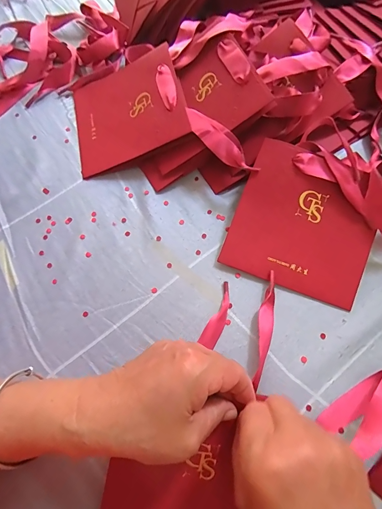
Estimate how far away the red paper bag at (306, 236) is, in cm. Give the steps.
Edges: (239, 198), (371, 249)
Physical span ~ 14.3 cm
Span in the image = sqrt((371 - 239)**2 + (249 - 198)**2) = 142 px
Focal length ~ 300 px
Distance = focal length * physical span / span in the image = 300 * 14.3 / 142 = 30.2 cm
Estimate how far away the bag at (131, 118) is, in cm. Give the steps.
Edges: (77, 136), (182, 88)
Physical span ~ 13.8 cm
Span in the image = sqrt((182 - 77)**2 + (136 - 88)**2) = 115 px
Distance = focal length * physical span / span in the image = 300 * 13.8 / 115 = 36.0 cm
